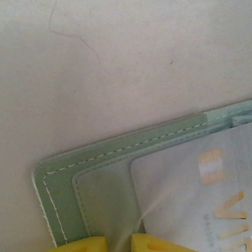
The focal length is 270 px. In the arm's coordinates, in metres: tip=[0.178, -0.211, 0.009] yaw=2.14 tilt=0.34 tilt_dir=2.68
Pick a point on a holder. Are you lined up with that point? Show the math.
Holder: pixel (57, 177)
Where the gripper would land: (116, 246)
Offset right in the image ≈ -0.019 m
Offset up in the image ≈ 0.030 m
Image right, in the arm's axes = (cos(yaw), sin(yaw)) = (cos(2.14), sin(2.14)) = (-0.539, 0.842)
Image up, in the arm's axes = (-sin(yaw), cos(yaw)) = (-0.842, -0.539)
Move = offset right × image right + offset up × image up = -0.019 × (-0.539, 0.842) + 0.030 × (-0.842, -0.539) = (-0.015, -0.032) m
New position = tip + move = (0.178, -0.211) + (-0.015, -0.032) = (0.163, -0.243) m
Distance to move = √((-0.015)² + (-0.032)²) = 0.035 m
Lined up (within 0.02 m)? 0.035 ≥ 0.02, so no
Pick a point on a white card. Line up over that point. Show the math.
White card: pixel (214, 188)
Where the gripper would land: (116, 246)
Offset right in the image ≈ 0.033 m
Offset up in the image ≈ 0.020 m
Image right, in the arm's axes = (cos(yaw), sin(yaw)) = (cos(2.14), sin(2.14)) = (-0.539, 0.842)
Image up, in the arm's axes = (-sin(yaw), cos(yaw)) = (-0.842, -0.539)
Move = offset right × image right + offset up × image up = 0.033 × (-0.539, 0.842) + 0.020 × (-0.842, -0.539) = (-0.035, 0.017) m
New position = tip + move = (0.178, -0.211) + (-0.035, 0.017) = (0.143, -0.194) m
Distance to move = √((-0.035)² + 0.017²) = 0.039 m
Lined up already (within 0.02 m)? 0.039 ≥ 0.02, so no
